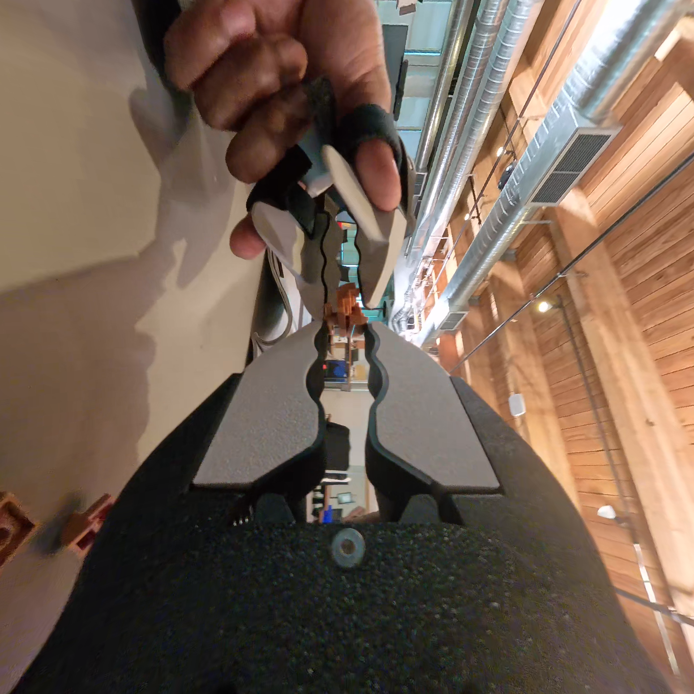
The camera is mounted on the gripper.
Operator: how about the spot at pixel (510, 305), is it farther than 2 m from the camera
Options: Yes | No
Robot: Yes
Operator: What depth does the camera see the spot at pixel (684, 625) at?
Options: 1.81 m | 0.89 m
Robot: 1.81 m
Operator: depth of the spot at pixel (665, 557) relative to the spot at pixel (536, 573), how much more
Options: 16.72 m | 1.88 m | 8.07 m | 3.90 m
Robot: 1.88 m
Operator: Estimate, in the real 3D scene, the distance from the spot at pixel (536, 573) to the spot at pixel (684, 625).
Options: 6.51 m | 13.26 m | 1.57 m | 3.19 m
Robot: 3.19 m
Operator: the depth at the spot at pixel (599, 167)?
Options: 2.92 m | 0.86 m | 5.37 m | 1.59 m
Robot: 2.92 m
